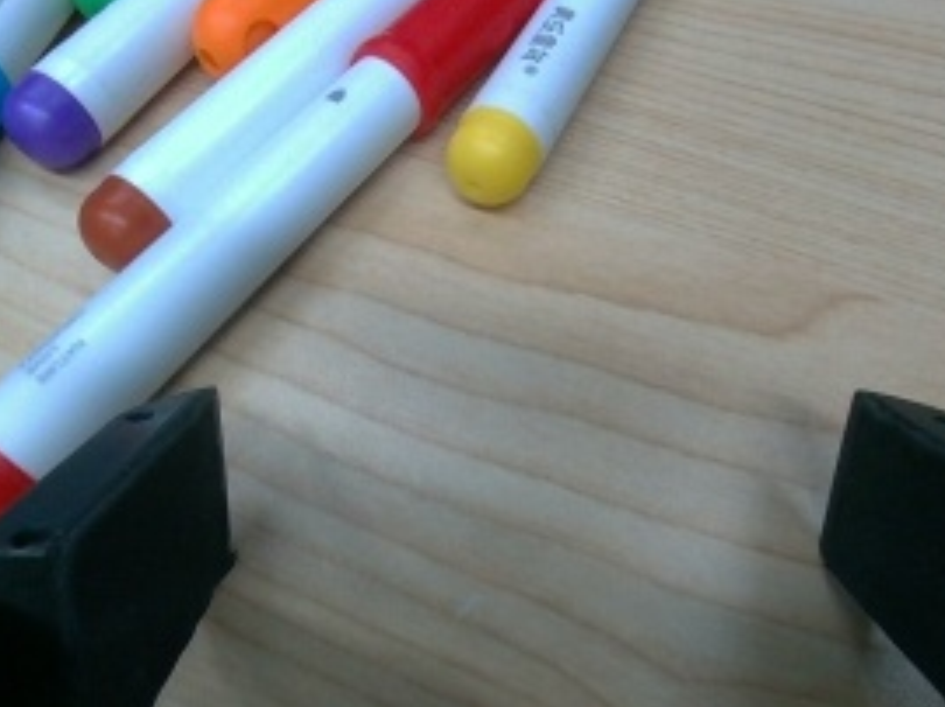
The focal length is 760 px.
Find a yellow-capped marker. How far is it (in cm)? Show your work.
Location: (519, 110)
Edge pixels: (504, 61), (576, 104)
Apparent size = √((576 - 504)² + (104 - 61)²) = 84 px
Physical size ≈ 1.4 cm
Distance from the camera = focal length · physical size / apparent size = 760 · 1.4 / 84 = 12.7 cm
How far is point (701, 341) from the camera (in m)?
0.117
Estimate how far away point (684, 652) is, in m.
0.096
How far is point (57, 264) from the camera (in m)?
0.125
